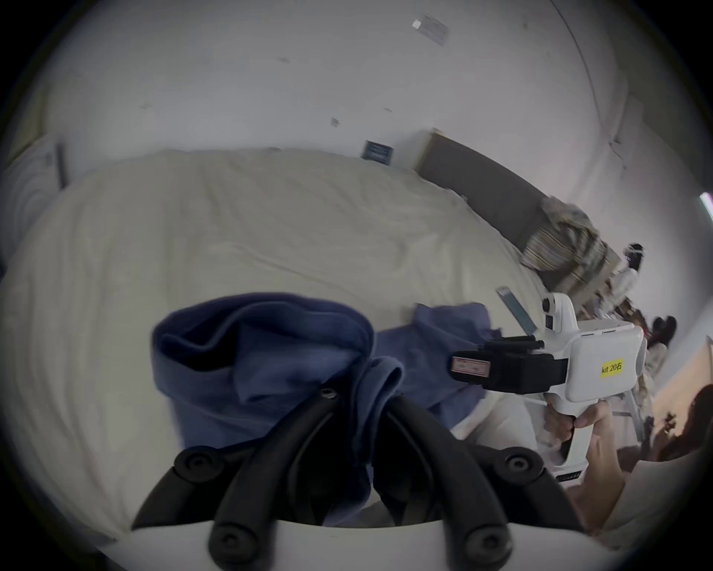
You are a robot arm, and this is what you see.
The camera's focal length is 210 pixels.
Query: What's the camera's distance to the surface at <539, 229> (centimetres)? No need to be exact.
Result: About 58 cm
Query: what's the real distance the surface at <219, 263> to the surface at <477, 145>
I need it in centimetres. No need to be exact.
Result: About 183 cm
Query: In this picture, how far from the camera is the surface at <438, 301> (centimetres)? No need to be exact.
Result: About 39 cm
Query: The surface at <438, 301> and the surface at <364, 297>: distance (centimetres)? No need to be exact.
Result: About 16 cm
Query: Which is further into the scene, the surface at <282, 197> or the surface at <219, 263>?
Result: The surface at <282, 197>
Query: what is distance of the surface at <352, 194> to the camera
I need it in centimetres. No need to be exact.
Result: About 59 cm
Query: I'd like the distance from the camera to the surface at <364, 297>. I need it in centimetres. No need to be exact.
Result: About 34 cm
